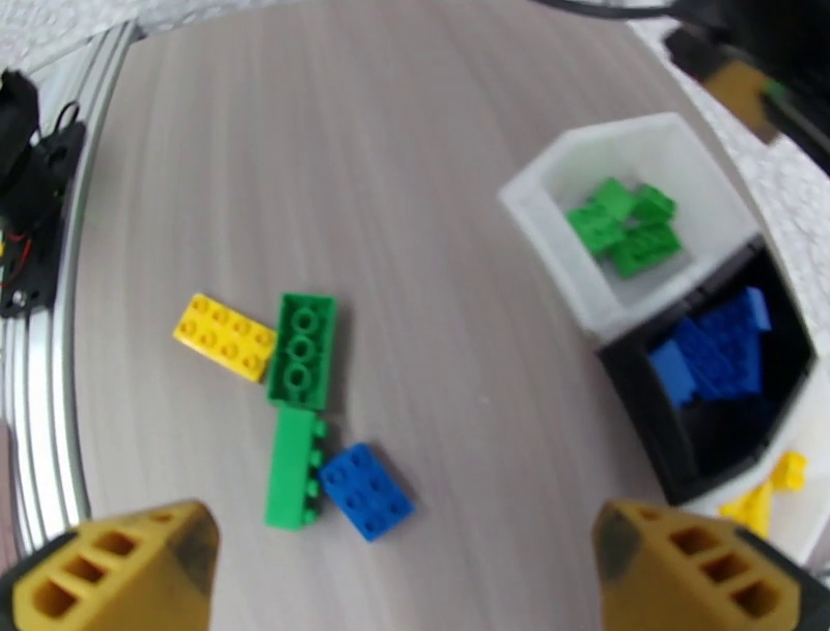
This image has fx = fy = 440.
Q1. Which direction, right or left, gets the blue brick at x=365, y=491 over to the yellow brick at x=223, y=335?
A1. left

Q2. Ignoring horizontal offset, is the blue brick at x=365, y=491 down or up from the yellow brick at x=223, y=335 in the frame?
A2. down

